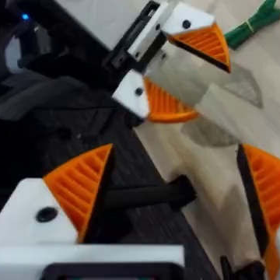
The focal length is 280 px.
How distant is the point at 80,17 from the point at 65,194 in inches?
7.86

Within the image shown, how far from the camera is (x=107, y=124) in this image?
1.591 metres

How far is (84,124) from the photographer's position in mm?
1676

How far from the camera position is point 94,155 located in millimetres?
210

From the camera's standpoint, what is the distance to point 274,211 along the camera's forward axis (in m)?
0.121

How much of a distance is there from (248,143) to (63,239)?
0.350 m

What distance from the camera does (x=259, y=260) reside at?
0.407 metres

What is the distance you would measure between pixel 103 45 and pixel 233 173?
27.3cm

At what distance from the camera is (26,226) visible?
0.169 m

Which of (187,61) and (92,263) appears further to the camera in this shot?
(187,61)

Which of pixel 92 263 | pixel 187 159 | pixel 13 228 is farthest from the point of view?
pixel 187 159

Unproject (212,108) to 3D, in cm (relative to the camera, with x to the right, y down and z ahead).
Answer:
(12.3, -5.3, 47.2)

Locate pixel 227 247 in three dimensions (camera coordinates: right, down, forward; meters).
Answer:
(0.136, 0.168, 0.434)

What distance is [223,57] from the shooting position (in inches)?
11.67

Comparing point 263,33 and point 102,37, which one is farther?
point 263,33

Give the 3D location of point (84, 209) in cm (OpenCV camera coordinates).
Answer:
(-3.4, 4.3, 18.2)

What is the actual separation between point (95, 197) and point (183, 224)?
3.858ft

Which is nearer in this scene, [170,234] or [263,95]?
[263,95]

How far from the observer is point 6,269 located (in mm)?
126

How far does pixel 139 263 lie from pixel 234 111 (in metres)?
0.365

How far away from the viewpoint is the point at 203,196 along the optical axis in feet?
1.523

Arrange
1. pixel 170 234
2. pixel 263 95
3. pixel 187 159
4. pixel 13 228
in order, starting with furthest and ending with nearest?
pixel 170 234
pixel 187 159
pixel 263 95
pixel 13 228

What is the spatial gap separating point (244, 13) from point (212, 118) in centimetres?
18.4
